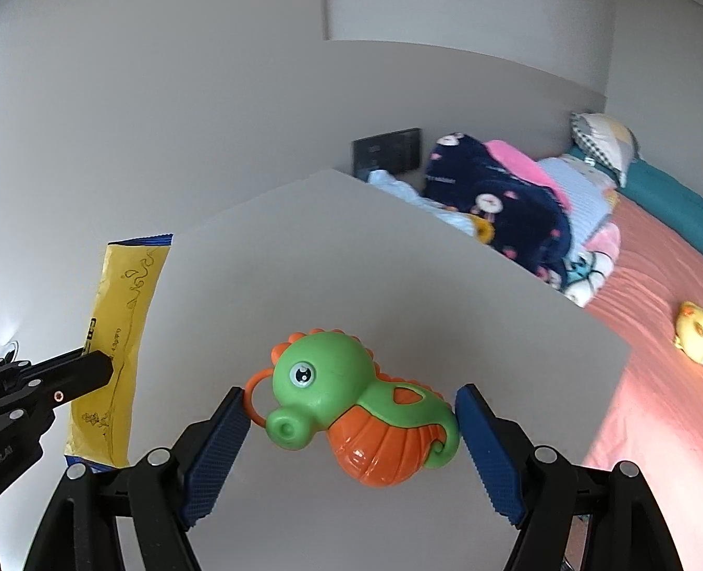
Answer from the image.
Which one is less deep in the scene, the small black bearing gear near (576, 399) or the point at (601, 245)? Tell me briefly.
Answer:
I can't find the small black bearing gear in this picture.
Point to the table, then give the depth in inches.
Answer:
(351, 270), 12 inches
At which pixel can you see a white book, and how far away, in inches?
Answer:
This photo doesn't show any white book.
